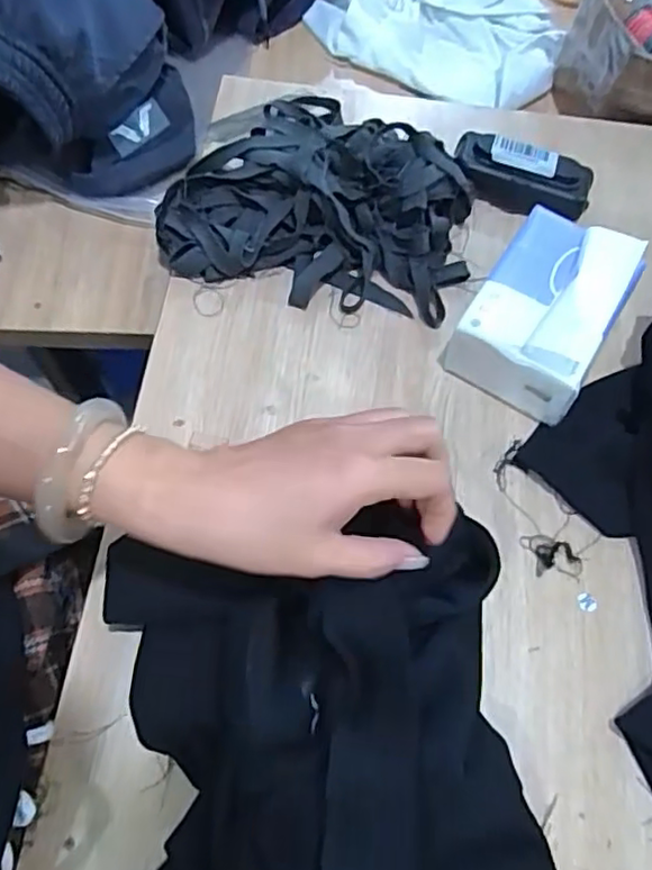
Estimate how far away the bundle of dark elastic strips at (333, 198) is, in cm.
50.7
